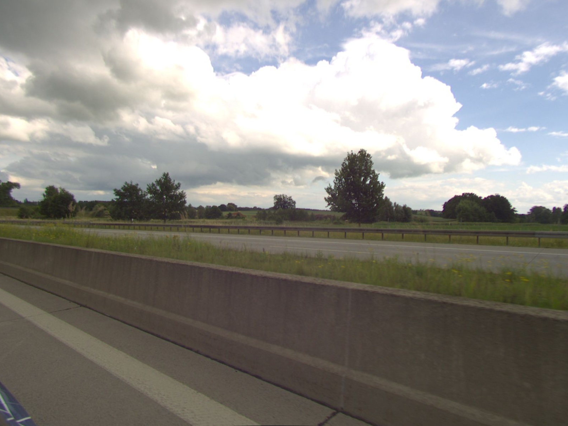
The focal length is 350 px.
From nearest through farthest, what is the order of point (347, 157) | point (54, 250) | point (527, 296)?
point (527, 296) < point (54, 250) < point (347, 157)

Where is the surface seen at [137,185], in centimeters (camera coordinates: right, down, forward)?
(-2851, -521, 6843)

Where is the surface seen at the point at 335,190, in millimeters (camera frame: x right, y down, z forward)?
(5604, -2370, 38609)

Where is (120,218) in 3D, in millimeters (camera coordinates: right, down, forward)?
(-30618, 932, 65700)

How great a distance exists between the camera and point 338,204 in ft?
115

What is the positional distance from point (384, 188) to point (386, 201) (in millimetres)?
1477

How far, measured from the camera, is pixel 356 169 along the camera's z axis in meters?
37.5

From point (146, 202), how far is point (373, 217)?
134ft

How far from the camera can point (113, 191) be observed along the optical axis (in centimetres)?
6730

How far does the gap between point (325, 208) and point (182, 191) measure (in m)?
32.6

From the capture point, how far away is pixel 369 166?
120ft

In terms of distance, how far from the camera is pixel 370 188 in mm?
34929

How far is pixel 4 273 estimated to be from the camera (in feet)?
30.4

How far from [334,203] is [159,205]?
110 feet

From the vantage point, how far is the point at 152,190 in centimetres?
6107

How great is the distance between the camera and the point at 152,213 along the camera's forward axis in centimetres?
6016

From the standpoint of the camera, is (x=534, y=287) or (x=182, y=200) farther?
(x=182, y=200)

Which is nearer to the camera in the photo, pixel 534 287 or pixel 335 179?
pixel 534 287

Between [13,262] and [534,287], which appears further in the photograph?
[13,262]

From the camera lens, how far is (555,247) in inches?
641

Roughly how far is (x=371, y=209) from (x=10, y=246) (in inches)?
1201

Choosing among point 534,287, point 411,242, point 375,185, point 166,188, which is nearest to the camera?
point 534,287

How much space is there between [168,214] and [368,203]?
37589mm
